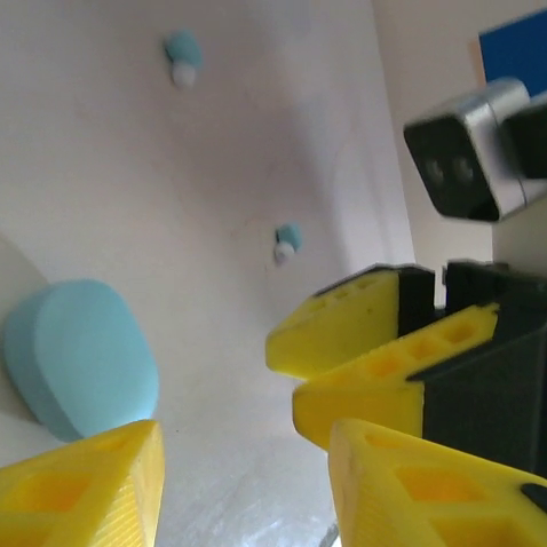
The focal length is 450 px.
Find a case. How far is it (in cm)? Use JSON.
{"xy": [84, 358], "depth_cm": 14.2}
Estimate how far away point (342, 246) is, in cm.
41.7
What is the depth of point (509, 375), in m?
0.115
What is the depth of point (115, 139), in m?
0.199
